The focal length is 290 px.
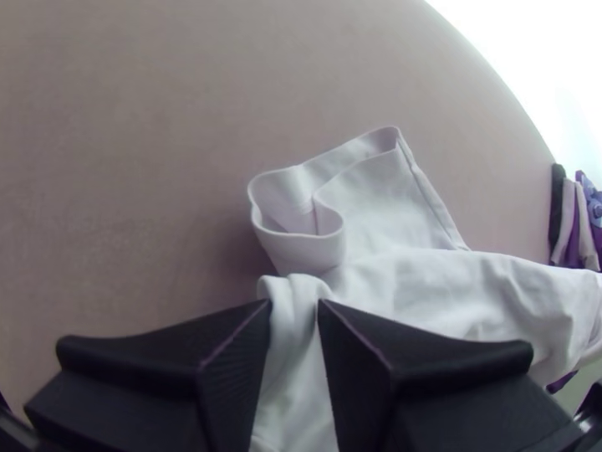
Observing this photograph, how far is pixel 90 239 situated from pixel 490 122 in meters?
0.424

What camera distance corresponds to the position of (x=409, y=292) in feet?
0.581

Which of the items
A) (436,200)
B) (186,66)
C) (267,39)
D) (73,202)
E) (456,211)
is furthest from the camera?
(456,211)

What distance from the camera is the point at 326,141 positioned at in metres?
0.191

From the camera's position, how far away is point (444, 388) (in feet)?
0.125

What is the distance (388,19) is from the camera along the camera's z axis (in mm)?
226

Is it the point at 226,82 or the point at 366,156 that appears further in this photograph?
the point at 366,156

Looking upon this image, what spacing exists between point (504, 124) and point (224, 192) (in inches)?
15.47

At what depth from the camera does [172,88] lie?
0.484 feet

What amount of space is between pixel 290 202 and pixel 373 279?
0.221 ft

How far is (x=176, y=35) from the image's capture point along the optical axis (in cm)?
14.6

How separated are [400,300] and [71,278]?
20.1cm

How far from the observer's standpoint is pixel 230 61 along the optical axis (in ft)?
0.533

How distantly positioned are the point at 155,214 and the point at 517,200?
0.429 meters

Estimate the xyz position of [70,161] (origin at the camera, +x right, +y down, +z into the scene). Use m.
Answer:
(-0.130, -0.037, 0.122)

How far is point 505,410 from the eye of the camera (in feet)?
0.107

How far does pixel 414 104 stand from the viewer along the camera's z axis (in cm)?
23.2

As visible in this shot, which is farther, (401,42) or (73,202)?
(401,42)

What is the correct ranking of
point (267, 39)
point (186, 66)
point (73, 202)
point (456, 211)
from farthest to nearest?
point (456, 211), point (267, 39), point (186, 66), point (73, 202)

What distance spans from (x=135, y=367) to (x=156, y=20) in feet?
0.669

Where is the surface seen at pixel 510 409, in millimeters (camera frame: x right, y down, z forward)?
(37, 32, 33)

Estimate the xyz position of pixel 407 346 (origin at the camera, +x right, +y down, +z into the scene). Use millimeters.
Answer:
(22, 25, 53)

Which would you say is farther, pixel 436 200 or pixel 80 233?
pixel 436 200
